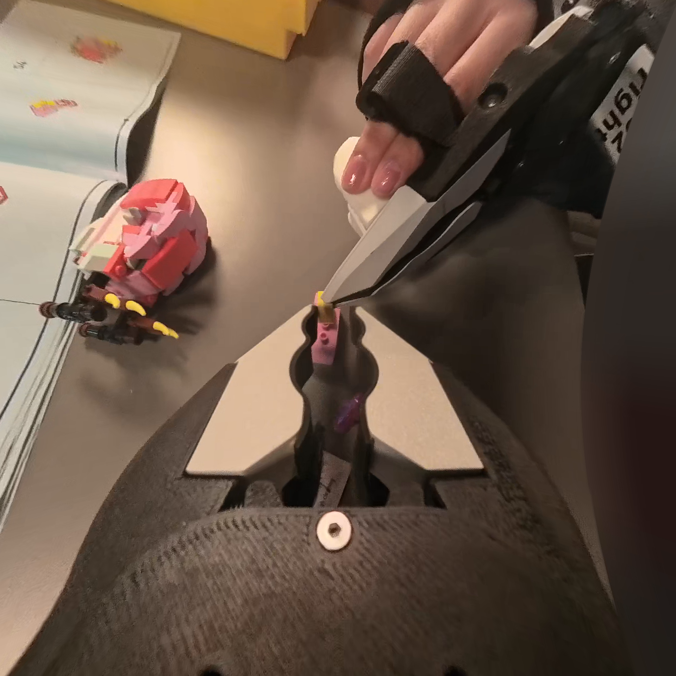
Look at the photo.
**Question:** I'm trying to figure out how much farther back the open instruction booklet near (73, 110) is than the surface at (27, 272). Any idea (millimetres)? Just the number.
**Answer:** 38

**Question:** I'm trying to figure out how much farther back the yellow box near (237, 25) is than the small pink studded brick near (325, 342). Any idea (millimetres)? Just the number.
**Answer:** 89

**Question:** I'm trying to figure out how much farther back the surface at (350, 431) is than the surface at (237, 585). Any idea (millimetres)? Just the number.
**Answer:** 114

**Question:** I'm trying to figure out how much farther back the surface at (22, 457) is than the surface at (531, 93). Any idea (millimetres)? Just the number.
**Answer:** 29

**Question:** I'm trying to figure out how much farther back the surface at (343, 228) is than the surface at (384, 449). Any idea (millimetres)? Just the number.
**Answer:** 142

